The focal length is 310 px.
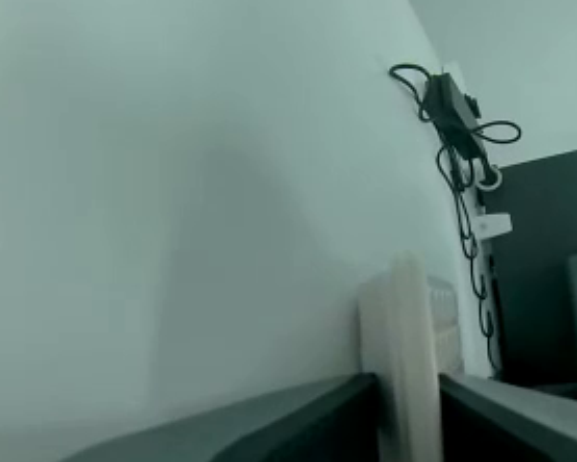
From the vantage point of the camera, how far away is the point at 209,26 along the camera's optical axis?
0.086 meters

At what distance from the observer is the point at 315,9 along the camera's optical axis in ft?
0.449

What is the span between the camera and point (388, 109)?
0.642ft

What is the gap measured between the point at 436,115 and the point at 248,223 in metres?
0.268

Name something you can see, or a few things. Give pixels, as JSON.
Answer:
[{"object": "calculator", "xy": [403, 454]}]

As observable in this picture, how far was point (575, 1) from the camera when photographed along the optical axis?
0.645 meters

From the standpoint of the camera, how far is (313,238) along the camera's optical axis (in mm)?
109

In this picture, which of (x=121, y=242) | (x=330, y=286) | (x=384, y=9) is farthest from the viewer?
(x=384, y=9)

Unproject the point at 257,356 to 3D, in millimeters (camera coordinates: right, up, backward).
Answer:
(-9, -32, -81)

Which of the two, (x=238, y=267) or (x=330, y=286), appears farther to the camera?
(x=330, y=286)

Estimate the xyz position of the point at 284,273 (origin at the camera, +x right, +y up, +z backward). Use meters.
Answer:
(-0.001, -0.013, -0.096)

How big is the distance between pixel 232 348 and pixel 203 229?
0.029m

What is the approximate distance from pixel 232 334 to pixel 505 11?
4.307 ft

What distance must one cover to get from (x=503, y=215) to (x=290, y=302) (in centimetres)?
45.1

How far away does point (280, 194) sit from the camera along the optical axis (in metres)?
0.100

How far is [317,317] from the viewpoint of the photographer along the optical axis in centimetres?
10.3

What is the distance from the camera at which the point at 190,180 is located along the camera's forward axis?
7.7 cm

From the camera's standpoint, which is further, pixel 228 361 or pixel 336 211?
pixel 336 211
